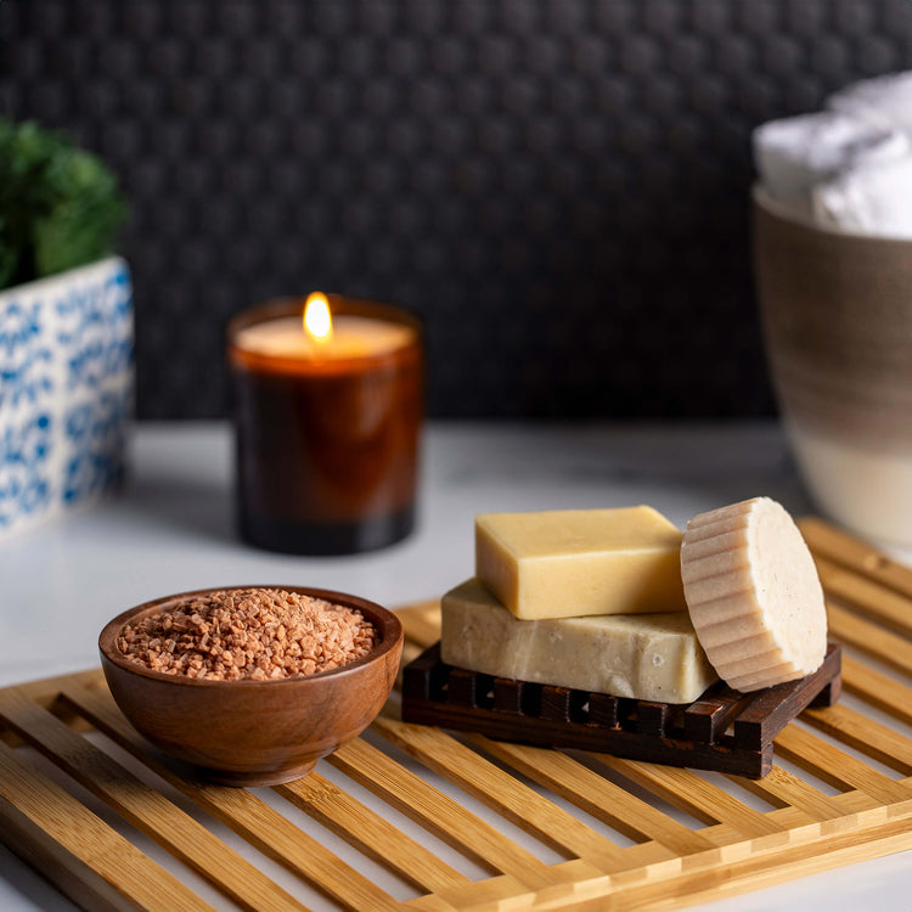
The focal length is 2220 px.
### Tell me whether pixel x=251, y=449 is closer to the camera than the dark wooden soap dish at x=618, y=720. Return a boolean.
False

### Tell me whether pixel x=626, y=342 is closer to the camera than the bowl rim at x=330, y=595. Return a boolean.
False

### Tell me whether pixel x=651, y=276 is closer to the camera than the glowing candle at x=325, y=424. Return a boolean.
False

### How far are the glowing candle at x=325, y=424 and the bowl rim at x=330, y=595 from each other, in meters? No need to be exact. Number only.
0.18

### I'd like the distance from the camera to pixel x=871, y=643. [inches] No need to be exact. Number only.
30

